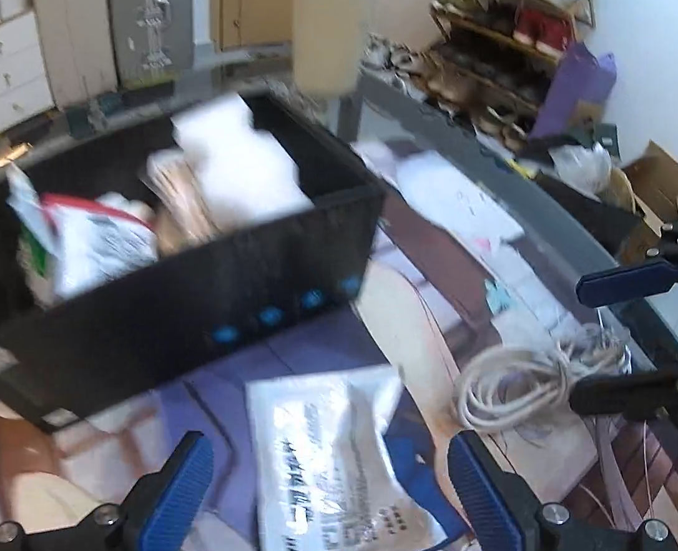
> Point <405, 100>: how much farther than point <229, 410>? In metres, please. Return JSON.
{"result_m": 0.257}
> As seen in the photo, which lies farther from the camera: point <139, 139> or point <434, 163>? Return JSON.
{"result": "point <434, 163>"}
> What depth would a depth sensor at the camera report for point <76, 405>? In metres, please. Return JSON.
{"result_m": 0.124}
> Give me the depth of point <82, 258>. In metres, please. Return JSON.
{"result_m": 0.133}
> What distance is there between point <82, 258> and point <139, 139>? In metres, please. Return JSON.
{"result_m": 0.078}
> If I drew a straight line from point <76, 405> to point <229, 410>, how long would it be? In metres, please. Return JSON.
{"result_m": 0.067}
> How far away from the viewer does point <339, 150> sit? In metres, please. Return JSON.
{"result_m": 0.161}
